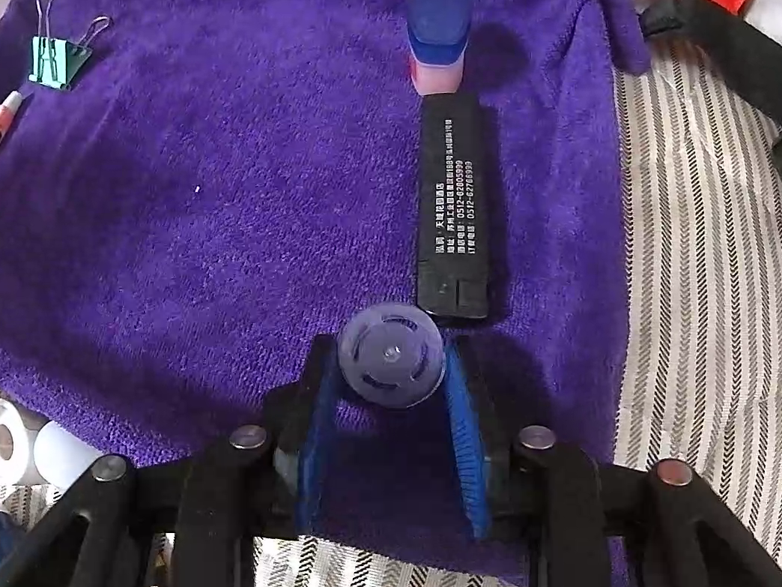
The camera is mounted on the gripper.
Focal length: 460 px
Side to side, the width of the round blue-grey cap is about 3cm.
Seen from the camera, the green binder clip lies at a depth of 18cm.
The distance separating the green binder clip at [58, 61] and the purple towel at [249, 143] is roughly 14cm.
In camera coordinates, the round blue-grey cap has a depth of 11cm.
The estimated depth of the purple towel from the camera is 16cm.
